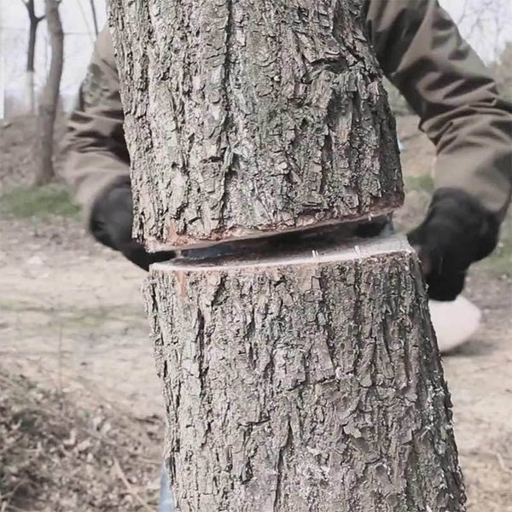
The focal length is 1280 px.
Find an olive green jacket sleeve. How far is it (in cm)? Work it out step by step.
Pixel: (96, 130)
Opposite edges: (88, 224), (107, 27)
Apparent size = √((107 - 88)² + (224 - 27)²) = 198 px
True size ≈ 30.2 cm
Distance = focal length · true size / apparent size = 1280 · 30.2 / 198 = 195.2 cm
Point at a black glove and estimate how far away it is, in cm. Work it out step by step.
Pixel: (452, 241)
Opposite edges: (434, 299), (467, 194)
Apparent size = √((467 - 434)² + (299 - 194)²) = 110 px
True size ≈ 15.0 cm
Distance = focal length · true size / apparent size = 1280 · 15.0 / 110 = 174.5 cm
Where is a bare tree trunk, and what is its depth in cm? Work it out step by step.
Pixel: (305, 384)
Opposite edges: (151, 322), (453, 440)
Apparent size = √((453 - 151)² + (440 - 322)²) = 324 px
True size ≈ 34.0 cm
Distance = focal length · true size / apparent size = 1280 · 34.0 / 324 = 134.3 cm
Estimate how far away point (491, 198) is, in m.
1.790
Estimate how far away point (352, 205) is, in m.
1.339
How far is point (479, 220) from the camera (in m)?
1.770
